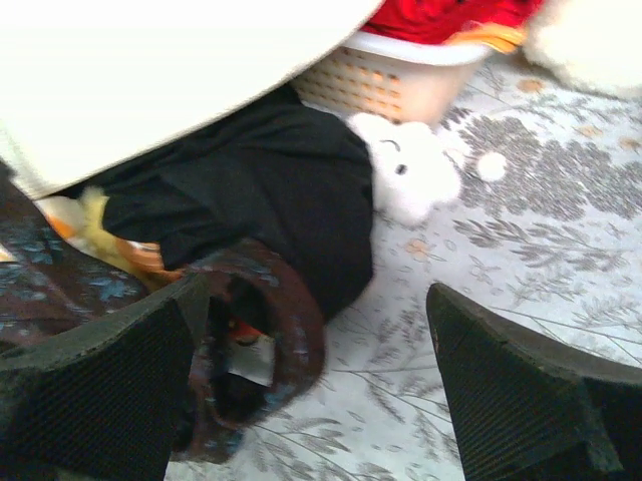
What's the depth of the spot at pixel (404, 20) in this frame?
23.1 cm
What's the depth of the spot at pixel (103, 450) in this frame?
8.2 cm
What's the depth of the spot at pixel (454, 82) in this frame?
25.5 cm
